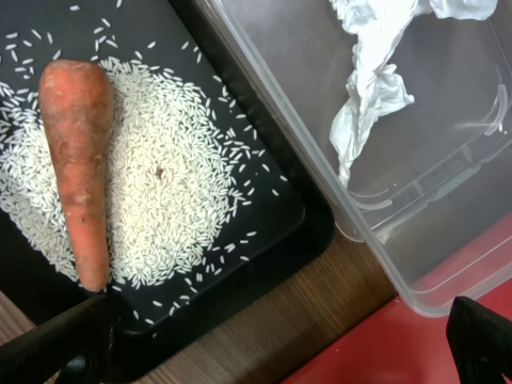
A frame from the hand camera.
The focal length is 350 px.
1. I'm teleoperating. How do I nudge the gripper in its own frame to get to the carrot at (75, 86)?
The fingertips will meet the carrot at (75, 86) after a gripper-frame move of 11.1 cm left, 4.2 cm up and 11.9 cm forward.
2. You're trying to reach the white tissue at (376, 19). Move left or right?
Relative to the gripper, the white tissue at (376, 19) is on the right.
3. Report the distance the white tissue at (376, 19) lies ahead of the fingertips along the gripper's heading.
Ignoring sideways offset, the white tissue at (376, 19) is ahead of the fingertips along the gripper's pointing direction by 15.7 cm.
